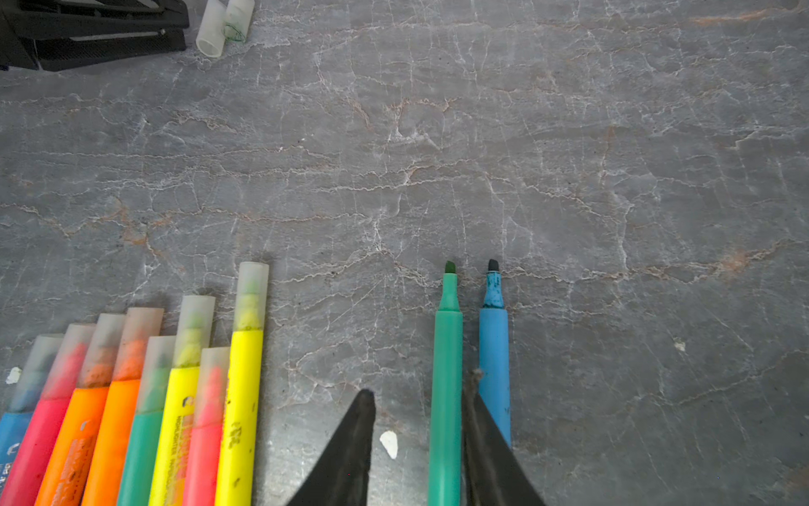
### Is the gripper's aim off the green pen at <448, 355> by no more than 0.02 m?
nope

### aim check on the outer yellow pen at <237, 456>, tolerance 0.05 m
nope

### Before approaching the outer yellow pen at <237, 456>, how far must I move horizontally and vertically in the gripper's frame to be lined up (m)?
The gripper should go 0.085 m to the left and 0.061 m down.

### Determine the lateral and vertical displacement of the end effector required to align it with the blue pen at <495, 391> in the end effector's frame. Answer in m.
The alignment correction needed for the blue pen at <495, 391> in the tool frame is 0.040 m to the right and 0.035 m down.

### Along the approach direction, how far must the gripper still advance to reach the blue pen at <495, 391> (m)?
0.032 m forward.

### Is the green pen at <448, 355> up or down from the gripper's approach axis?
To aim directly at the green pen at <448, 355>, the end effector must shift, in its own frame, down.

